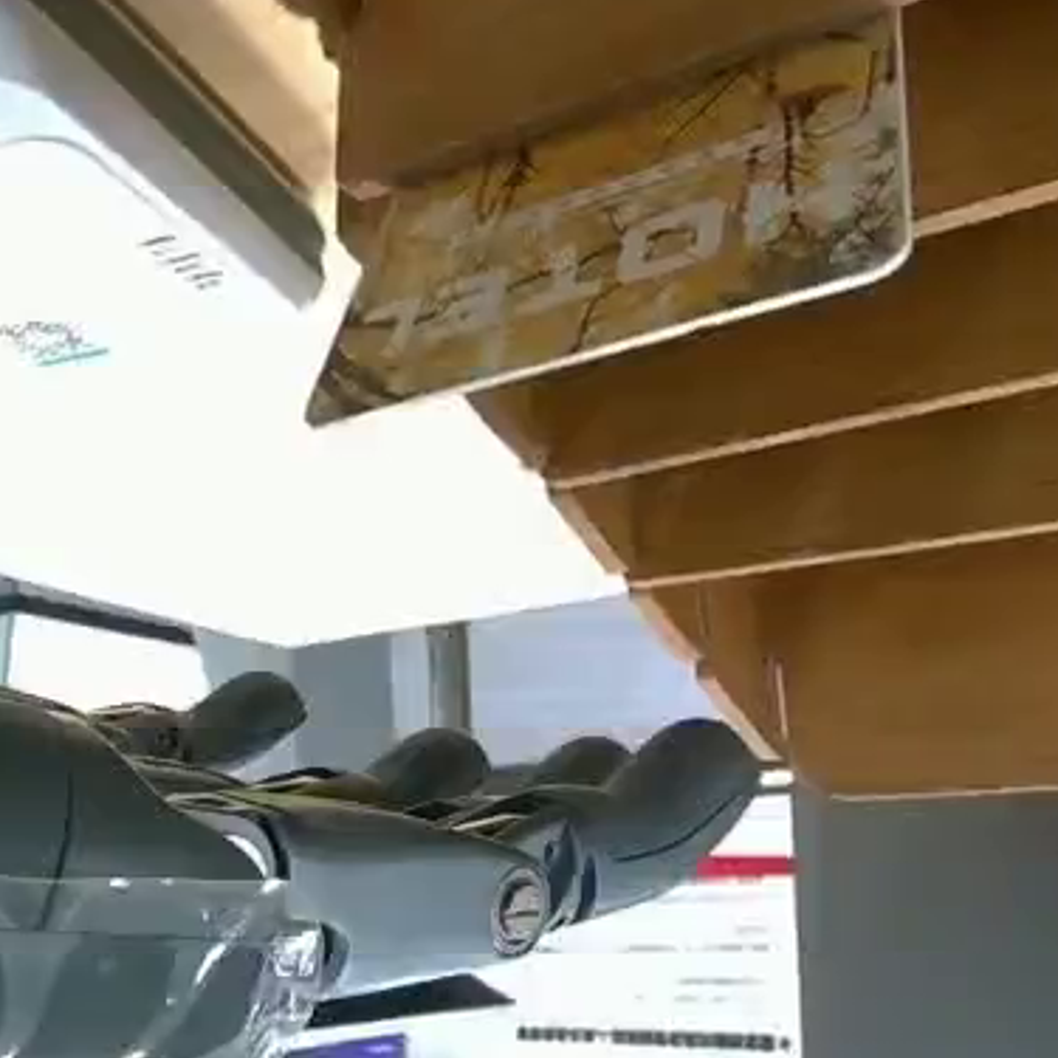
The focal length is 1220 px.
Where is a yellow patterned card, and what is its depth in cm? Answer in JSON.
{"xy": [619, 215], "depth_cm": 10.9}
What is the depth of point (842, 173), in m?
0.096
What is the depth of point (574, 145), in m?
0.122
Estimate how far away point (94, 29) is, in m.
0.209
